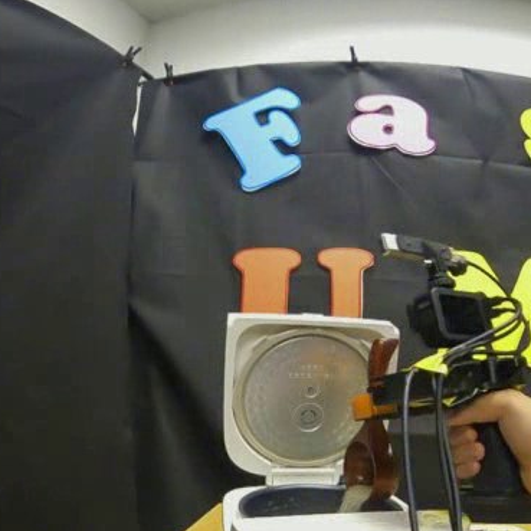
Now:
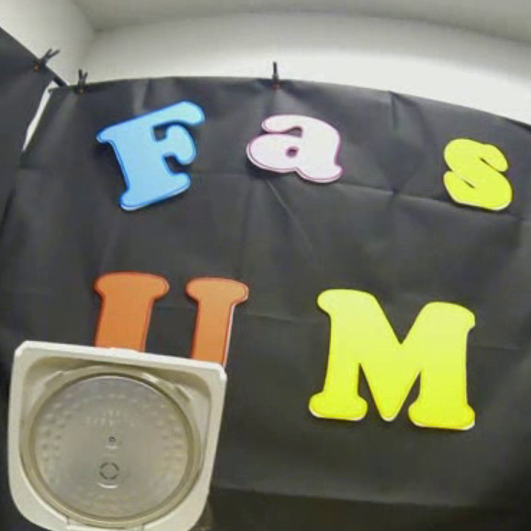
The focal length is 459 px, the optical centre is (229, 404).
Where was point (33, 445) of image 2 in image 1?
[244, 401]
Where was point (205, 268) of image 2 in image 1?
[330, 239]
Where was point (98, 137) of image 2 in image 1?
[204, 126]
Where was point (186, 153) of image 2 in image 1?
[291, 136]
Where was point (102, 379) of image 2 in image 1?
[300, 340]
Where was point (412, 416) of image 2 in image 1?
[526, 359]
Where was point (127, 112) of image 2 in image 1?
[225, 101]
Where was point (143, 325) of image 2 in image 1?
[283, 294]
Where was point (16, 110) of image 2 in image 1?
[119, 105]
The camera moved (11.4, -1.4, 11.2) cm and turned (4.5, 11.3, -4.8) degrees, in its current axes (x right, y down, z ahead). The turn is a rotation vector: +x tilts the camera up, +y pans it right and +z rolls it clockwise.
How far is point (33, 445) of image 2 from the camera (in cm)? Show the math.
Same point in image 1: (244, 401)
Lens distortion: too large to triangulate
Estimated depth ≈ 46.0 cm
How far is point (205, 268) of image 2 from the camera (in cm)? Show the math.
Same point in image 1: (330, 239)
Lens distortion: too large to triangulate
Estimated depth ≈ 88.9 cm
